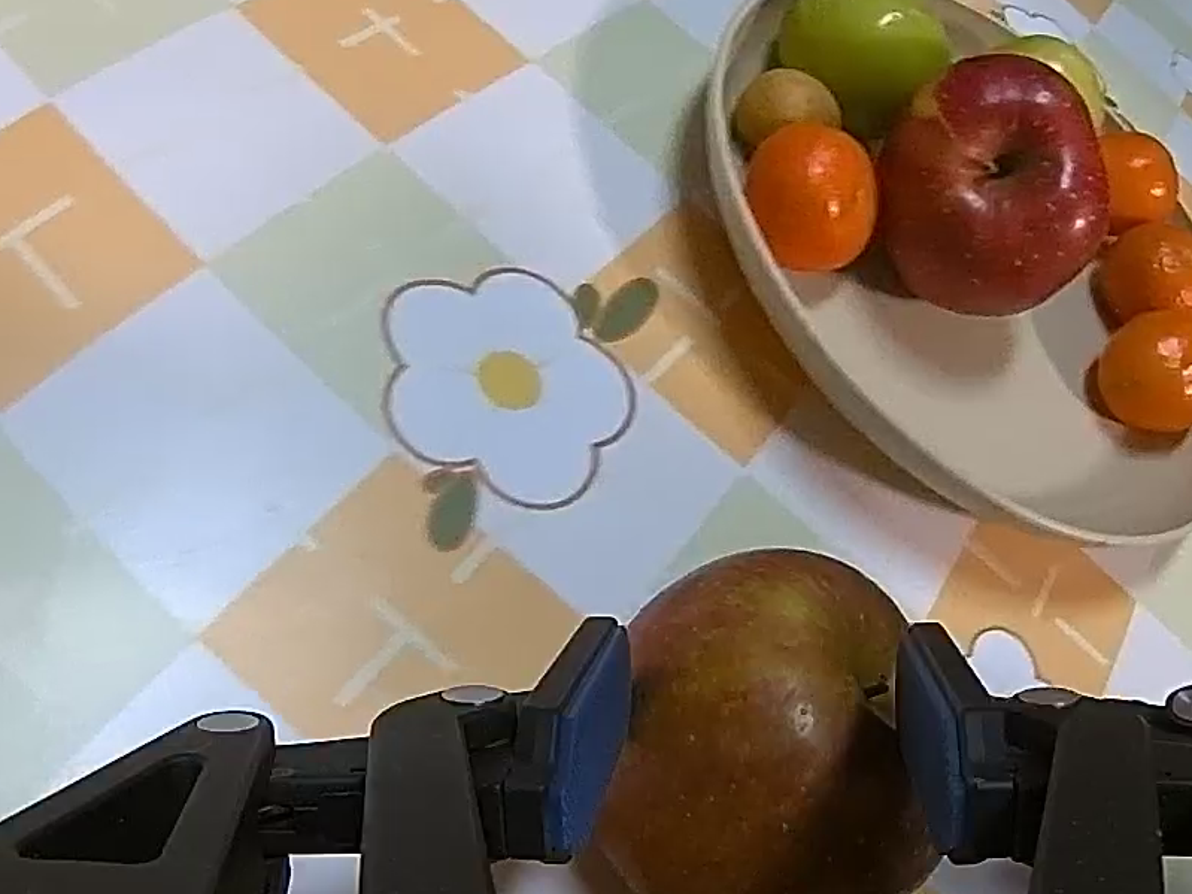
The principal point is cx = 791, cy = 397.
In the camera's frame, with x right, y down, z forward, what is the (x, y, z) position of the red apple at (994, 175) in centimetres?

[5.7, -5.2, 26.7]

